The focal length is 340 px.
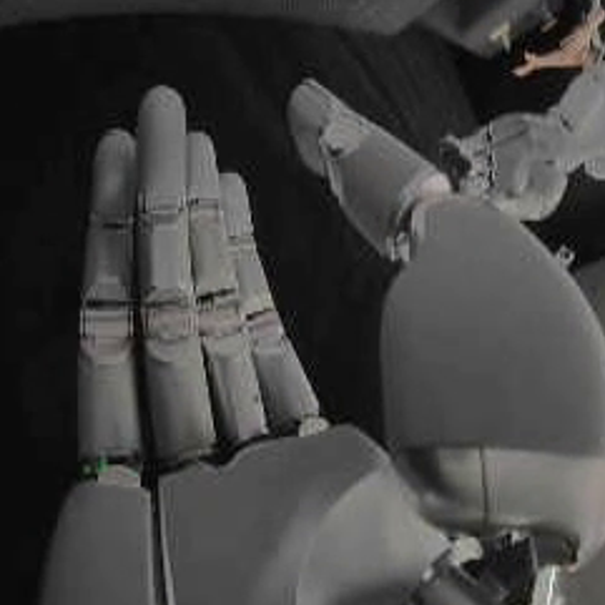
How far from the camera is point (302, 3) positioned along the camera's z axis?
1.339 ft

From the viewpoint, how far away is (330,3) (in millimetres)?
444

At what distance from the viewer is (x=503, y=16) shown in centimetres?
118.2

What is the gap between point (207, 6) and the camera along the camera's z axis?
0.31 meters

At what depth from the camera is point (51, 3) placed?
188 mm

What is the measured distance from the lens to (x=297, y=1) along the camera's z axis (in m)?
0.40

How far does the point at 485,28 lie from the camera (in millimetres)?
1243
